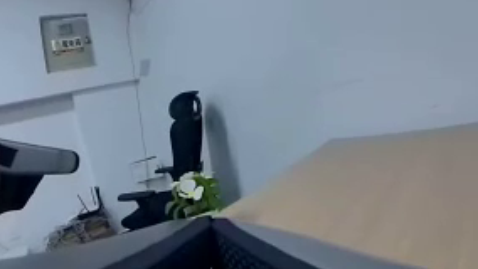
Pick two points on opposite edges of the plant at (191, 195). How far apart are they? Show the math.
Physical span ≈ 9.8 cm
Edge pixels: (172, 195), (219, 195)
Apparent span = 219 - 172 = 47 px
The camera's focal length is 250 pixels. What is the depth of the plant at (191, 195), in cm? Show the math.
Depth = focal length * physical span / apparent span = 250 * 9.8 / 47 = 52.1 cm
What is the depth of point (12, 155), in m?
0.207
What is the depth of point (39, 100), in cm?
195.4
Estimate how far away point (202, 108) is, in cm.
178.6
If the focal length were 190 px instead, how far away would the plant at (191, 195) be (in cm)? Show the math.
Depth = focal length * physical span / apparent span = 190 * 9.8 / 47 = 39.6 cm
